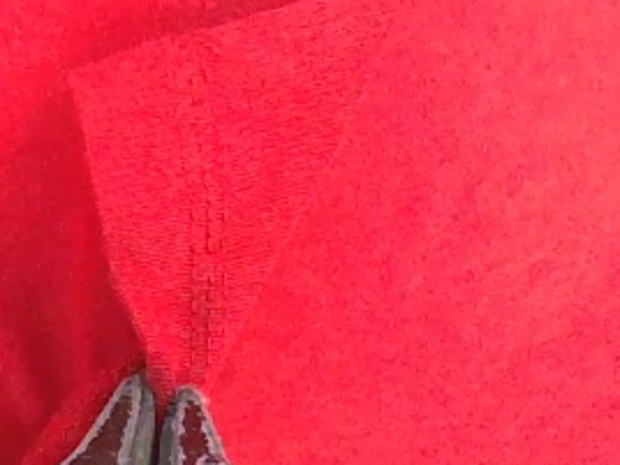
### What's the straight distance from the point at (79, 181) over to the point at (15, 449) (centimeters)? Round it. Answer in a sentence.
The segment joining the point at (79, 181) and the point at (15, 449) has a length of 6 centimeters.

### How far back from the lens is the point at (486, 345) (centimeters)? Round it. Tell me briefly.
The point at (486, 345) sits 24 centimeters from the camera.

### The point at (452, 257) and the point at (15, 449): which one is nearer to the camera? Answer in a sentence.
Of the two, the point at (452, 257) and the point at (15, 449), the one nearest the camera is the point at (15, 449).

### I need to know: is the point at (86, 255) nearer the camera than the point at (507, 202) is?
Yes

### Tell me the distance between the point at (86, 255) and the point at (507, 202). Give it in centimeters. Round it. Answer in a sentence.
As the crow flies, the point at (86, 255) to the point at (507, 202) is 11 centimeters.

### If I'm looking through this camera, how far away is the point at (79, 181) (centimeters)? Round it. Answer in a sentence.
From the lens, the point at (79, 181) is about 19 centimeters away.

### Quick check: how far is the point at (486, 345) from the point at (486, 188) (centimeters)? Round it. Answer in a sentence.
From the point at (486, 345) to the point at (486, 188) it is 4 centimeters.

